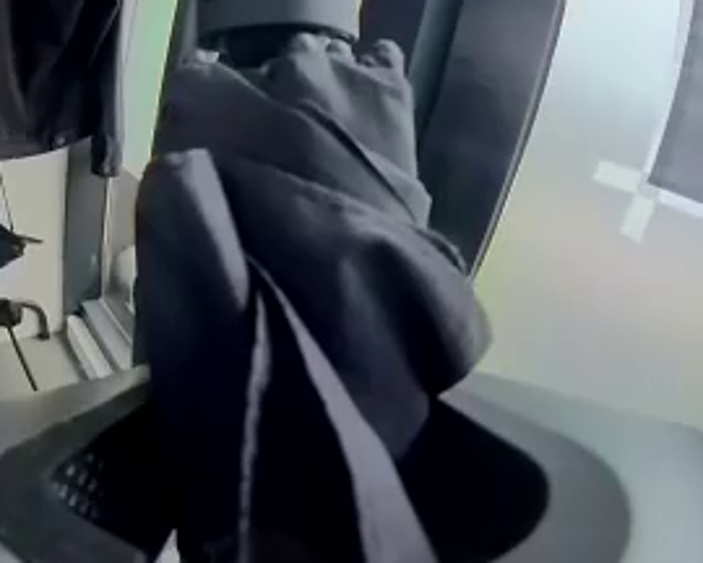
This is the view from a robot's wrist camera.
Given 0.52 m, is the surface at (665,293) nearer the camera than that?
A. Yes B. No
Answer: A
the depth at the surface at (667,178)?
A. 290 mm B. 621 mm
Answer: A
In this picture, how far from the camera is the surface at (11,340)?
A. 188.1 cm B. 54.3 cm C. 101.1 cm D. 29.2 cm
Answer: C
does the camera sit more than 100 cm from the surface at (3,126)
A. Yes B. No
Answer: B
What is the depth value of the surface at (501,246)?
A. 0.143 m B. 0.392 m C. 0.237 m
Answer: B
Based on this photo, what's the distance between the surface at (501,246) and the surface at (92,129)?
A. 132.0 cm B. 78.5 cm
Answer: B
